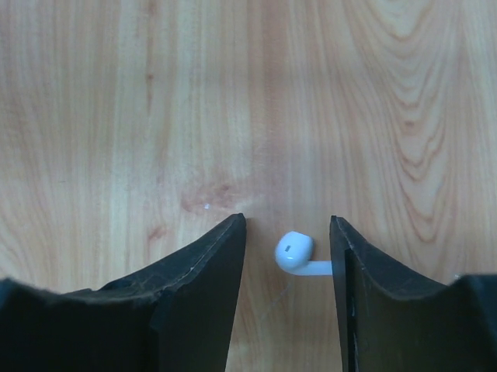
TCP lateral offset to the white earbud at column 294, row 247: Right: 0.4 cm
